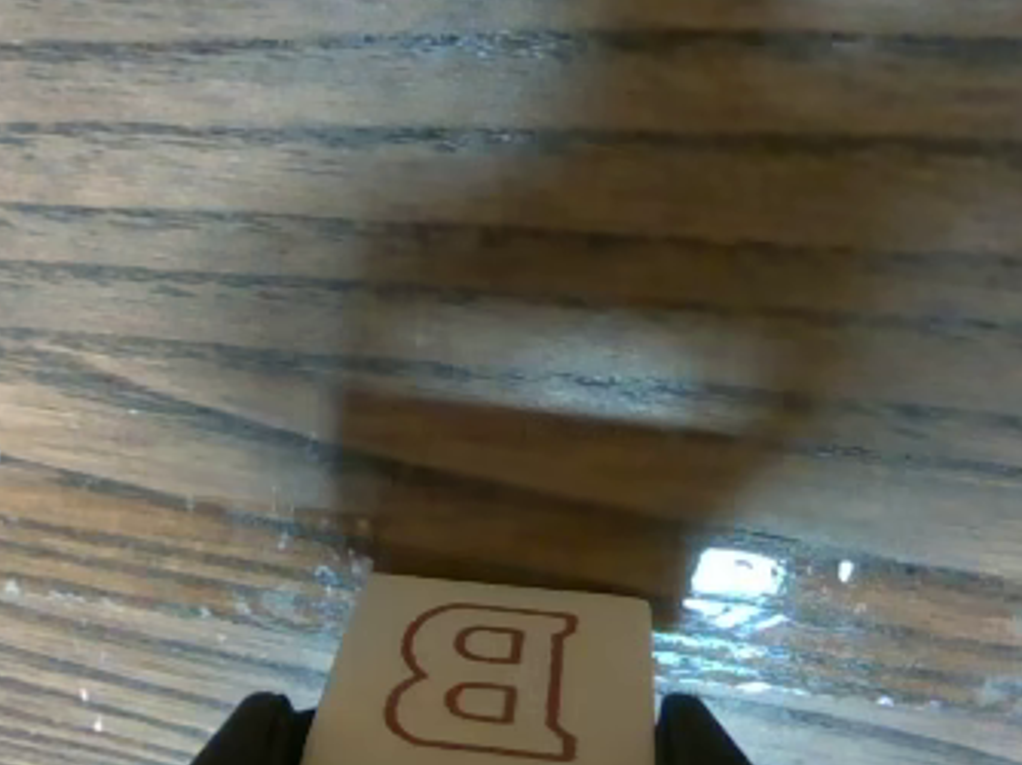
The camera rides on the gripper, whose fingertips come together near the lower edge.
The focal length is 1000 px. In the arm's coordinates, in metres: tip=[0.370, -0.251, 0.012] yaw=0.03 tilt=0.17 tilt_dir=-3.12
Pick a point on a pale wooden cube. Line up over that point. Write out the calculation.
Pale wooden cube: at (478, 693)
Going straight down, the gripper lands at: (433, 754)
Error right in the image ≈ 0.004 m
Error up in the image ≈ 0.010 m
Image right, in the arm's axes = (cos(yaw), sin(yaw)) = (cos(0.03), sin(0.03)) = (1.000, 0.030)
Image up, in the arm's axes = (-sin(yaw), cos(yaw)) = (-0.030, 1.000)
Move = error right × image right + error up × image up = 0.004 × (1.000, 0.030) + 0.010 × (-0.030, 1.000) = (0.004, 0.010) m
New position = tip + move = (0.370, -0.251) + (0.004, 0.010) = (0.374, -0.241) m
Length of the move = √(0.004² + 0.010²) = 0.011 m
Lined up to begin with (within 0.02 m)? 0.011 < 0.02, so yes
